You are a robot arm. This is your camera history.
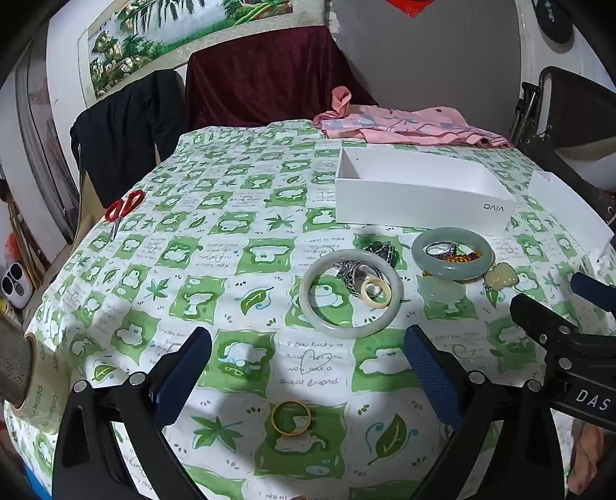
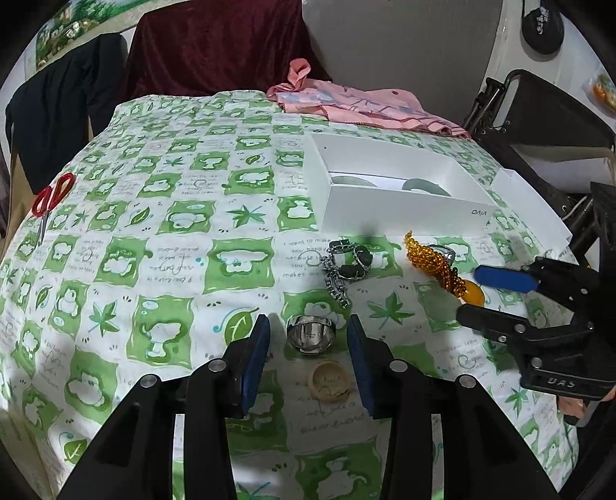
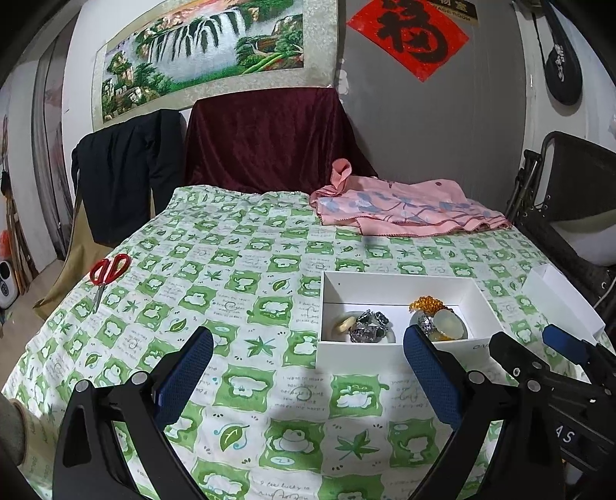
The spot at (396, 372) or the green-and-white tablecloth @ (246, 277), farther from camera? The green-and-white tablecloth @ (246, 277)
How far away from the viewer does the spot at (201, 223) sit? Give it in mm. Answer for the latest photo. 443 mm
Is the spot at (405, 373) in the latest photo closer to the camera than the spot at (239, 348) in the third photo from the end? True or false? False
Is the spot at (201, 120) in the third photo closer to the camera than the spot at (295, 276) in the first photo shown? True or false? False
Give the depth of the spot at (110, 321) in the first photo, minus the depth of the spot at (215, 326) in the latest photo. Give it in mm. -79 mm
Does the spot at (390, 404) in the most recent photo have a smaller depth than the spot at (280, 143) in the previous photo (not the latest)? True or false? True
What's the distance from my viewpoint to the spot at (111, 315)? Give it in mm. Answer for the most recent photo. 220 mm
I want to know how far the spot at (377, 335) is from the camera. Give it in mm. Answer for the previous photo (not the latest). 130 mm
